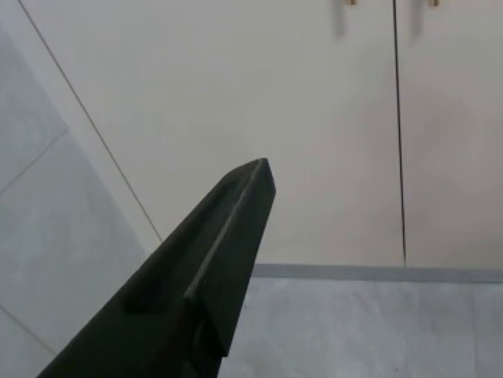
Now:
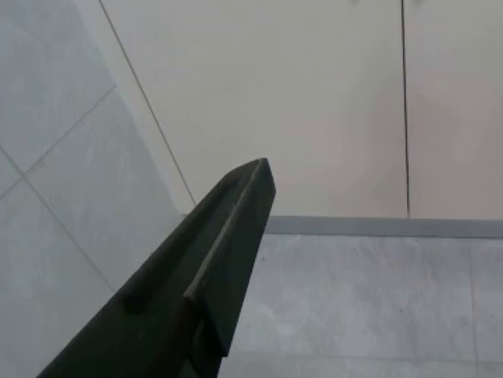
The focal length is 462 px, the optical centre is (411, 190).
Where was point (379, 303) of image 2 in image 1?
[372, 362]
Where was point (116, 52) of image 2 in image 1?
[64, 94]
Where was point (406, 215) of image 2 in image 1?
[402, 263]
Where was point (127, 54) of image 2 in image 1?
[77, 96]
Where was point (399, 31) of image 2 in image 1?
[392, 72]
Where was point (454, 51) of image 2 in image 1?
[456, 94]
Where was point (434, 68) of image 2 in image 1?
[433, 112]
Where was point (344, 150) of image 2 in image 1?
[331, 198]
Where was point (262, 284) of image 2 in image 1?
[243, 337]
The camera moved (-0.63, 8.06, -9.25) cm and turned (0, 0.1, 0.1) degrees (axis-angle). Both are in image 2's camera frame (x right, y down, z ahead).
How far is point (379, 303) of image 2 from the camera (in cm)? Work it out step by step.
In image 1: (372, 362)
Lens distortion: small
Corrected for the turn = (372, 362) rotated by (0, -0.1, -0.1) degrees = (371, 362)
Parallax in y = 362 - 303 = 59 px
Pixels from centre = 362 - 190 = 172 px
Depth = (focal length × move down - pixels from centre × move ahead) / parallax = (462 × 8.06 - 172 × (-9.25)) / 59 = (3723.72 - (-1591)) / 59 = 5314.72 / 59 = 90.1 cm
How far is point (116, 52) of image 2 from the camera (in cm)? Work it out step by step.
In image 1: (64, 94)
Lens distortion: too large to triangulate
Depth ≈ 65.6 cm
